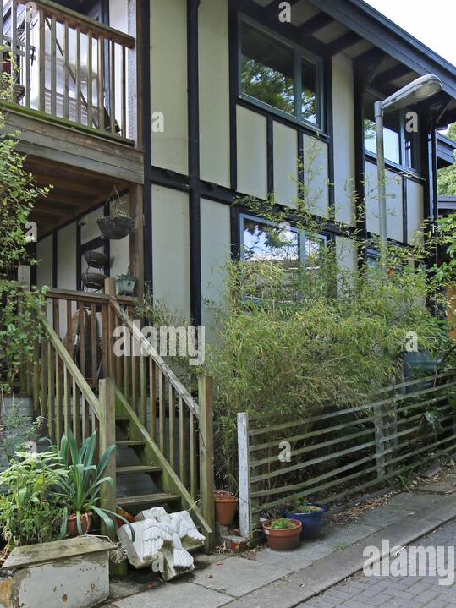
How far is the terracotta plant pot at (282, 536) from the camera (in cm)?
465.6
